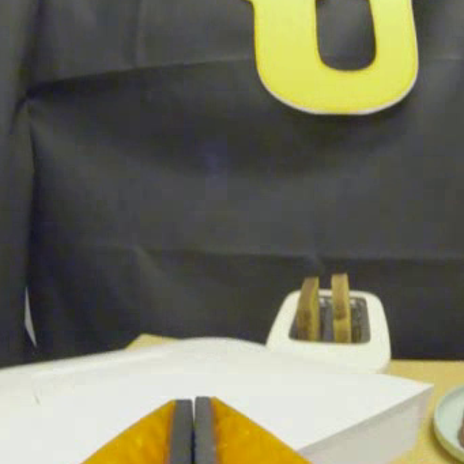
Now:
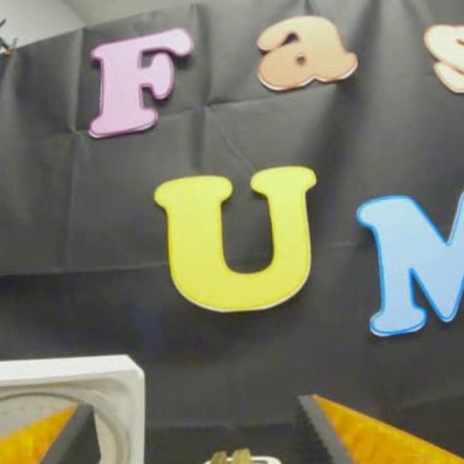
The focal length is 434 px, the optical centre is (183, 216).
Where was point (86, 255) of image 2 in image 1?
[159, 57]
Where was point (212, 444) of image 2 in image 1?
[300, 271]
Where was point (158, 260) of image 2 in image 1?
[242, 53]
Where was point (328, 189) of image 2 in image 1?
[434, 3]
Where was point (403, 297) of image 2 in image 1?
out of view
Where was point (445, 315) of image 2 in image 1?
out of view
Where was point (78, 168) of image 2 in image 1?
out of view
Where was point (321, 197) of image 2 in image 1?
[427, 9]
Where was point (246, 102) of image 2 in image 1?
out of view
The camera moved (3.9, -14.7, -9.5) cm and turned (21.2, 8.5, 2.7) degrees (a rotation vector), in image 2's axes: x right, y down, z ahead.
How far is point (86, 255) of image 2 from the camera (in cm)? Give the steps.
In image 1: (159, 57)
Lens distortion: too large to triangulate
Depth ≈ 102.1 cm
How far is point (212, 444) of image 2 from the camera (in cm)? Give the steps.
In image 1: (300, 271)
Lens distortion: too large to triangulate
Depth ≈ 81.3 cm
